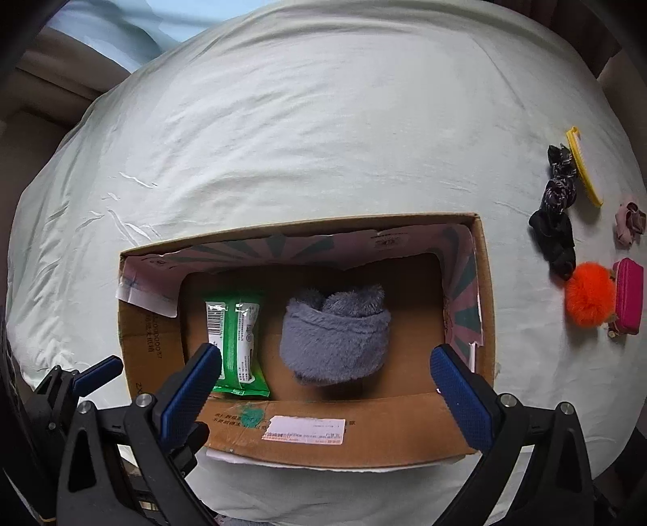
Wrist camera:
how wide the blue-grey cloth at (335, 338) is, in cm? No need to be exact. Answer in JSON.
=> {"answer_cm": 9}
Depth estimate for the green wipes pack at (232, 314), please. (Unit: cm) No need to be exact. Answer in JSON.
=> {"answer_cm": 23}
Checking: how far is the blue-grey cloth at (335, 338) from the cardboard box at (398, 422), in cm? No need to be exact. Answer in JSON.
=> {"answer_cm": 9}
